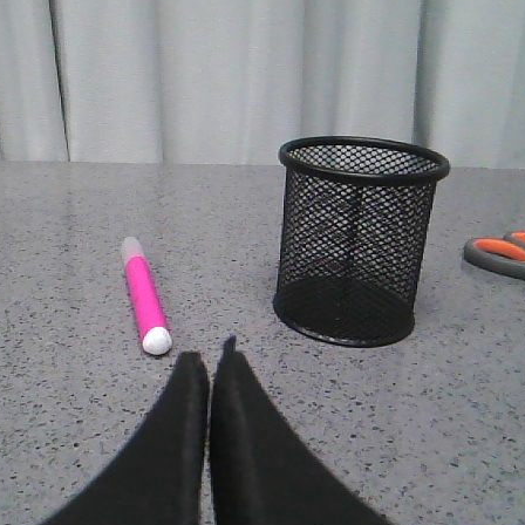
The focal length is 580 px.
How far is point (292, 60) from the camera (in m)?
0.625
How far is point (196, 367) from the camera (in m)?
0.103
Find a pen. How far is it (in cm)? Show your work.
Pixel: (147, 298)
Edge pixels: (130, 299), (157, 293)
Size in the image = √((157 - 130)² + (299 - 293)²) = 28 px
Physical size ≈ 1.7 cm
Depth = focal length · physical size / size in the image = 580 · 1.7 / 28 = 35.2 cm
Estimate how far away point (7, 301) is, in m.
0.346
